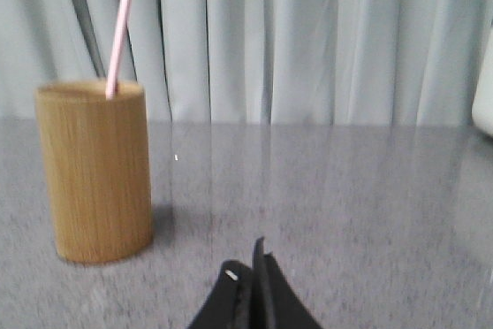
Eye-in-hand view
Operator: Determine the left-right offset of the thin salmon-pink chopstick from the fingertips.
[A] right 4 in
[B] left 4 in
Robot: [B] left 4 in
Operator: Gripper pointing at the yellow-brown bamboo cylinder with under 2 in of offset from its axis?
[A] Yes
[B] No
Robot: [B] No
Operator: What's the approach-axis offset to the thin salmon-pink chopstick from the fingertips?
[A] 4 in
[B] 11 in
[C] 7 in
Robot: [B] 11 in
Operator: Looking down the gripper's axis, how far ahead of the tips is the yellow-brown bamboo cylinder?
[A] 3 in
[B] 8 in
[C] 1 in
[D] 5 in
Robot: [B] 8 in
